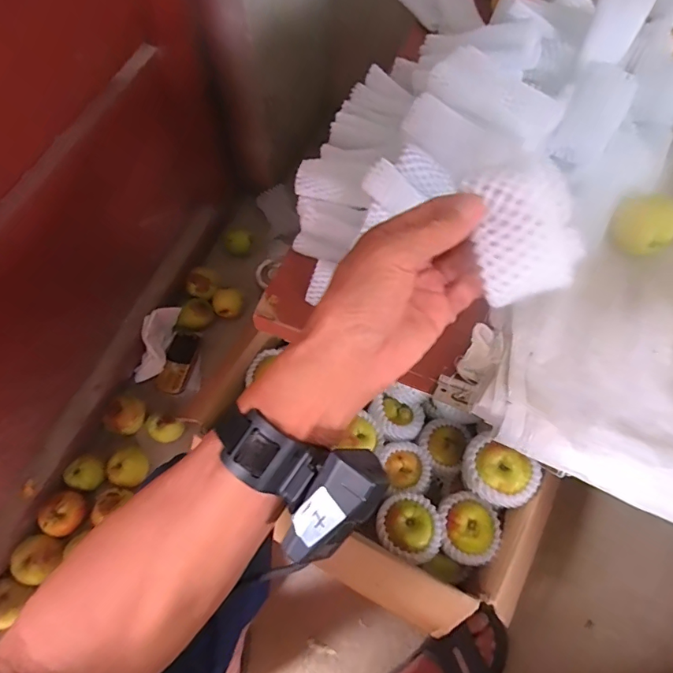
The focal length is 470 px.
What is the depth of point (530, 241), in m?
0.261
